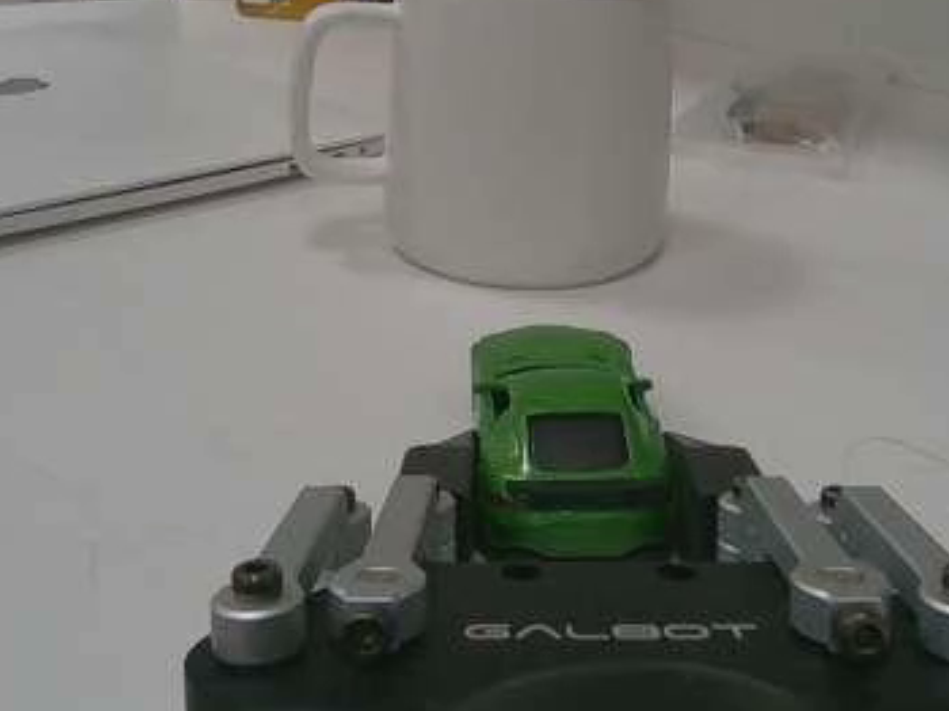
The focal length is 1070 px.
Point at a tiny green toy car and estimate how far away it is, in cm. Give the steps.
Location: (573, 449)
Edges: (478, 446), (662, 437)
Size in the image = √((662 - 478)² + (446 - 437)²) = 184 px
Physical size ≈ 3.4 cm
Depth = focal length × physical size / size in the image = 1070 × 3.4 / 184 = 19.8 cm
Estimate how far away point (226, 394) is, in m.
0.25
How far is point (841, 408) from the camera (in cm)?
25.7
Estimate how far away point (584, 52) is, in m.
0.30
